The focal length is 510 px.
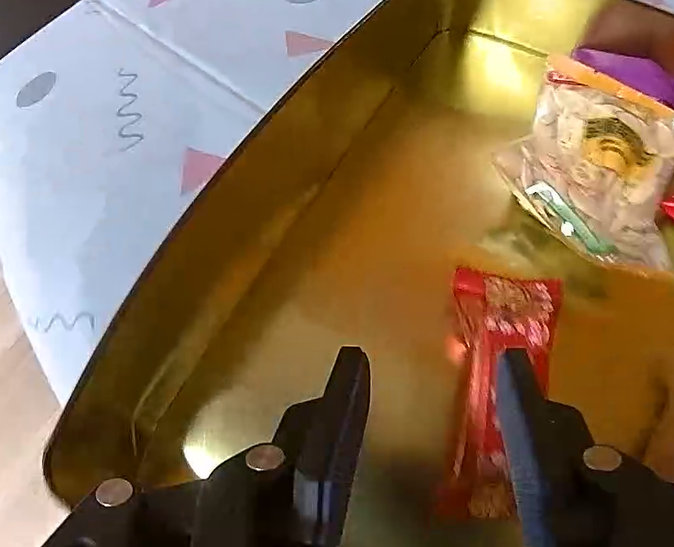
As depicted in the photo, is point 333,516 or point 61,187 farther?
point 61,187

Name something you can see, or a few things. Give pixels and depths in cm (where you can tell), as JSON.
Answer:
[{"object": "gold-lined box", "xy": [246, 179], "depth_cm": 16.1}, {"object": "slim red snack packet", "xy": [502, 320], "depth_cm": 14.6}, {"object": "clear cracker pack", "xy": [601, 155]}]

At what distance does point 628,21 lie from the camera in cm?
18.7

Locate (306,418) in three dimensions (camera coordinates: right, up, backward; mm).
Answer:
(-7, -28, -95)

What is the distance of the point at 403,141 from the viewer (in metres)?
0.211

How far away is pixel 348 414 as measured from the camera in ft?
0.311

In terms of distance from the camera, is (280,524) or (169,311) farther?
(169,311)

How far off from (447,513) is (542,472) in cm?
7.2

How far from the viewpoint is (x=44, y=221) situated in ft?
0.702

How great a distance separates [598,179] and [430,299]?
72 mm

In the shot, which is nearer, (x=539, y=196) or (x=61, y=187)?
(x=539, y=196)

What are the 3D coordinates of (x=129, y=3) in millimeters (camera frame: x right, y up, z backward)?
(-152, 177, -294)

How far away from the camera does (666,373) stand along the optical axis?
15.0cm

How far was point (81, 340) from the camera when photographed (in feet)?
0.613

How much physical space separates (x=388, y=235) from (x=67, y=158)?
0.169 meters

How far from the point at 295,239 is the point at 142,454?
0.097 meters

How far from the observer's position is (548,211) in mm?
156

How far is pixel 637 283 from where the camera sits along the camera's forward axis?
0.167 m
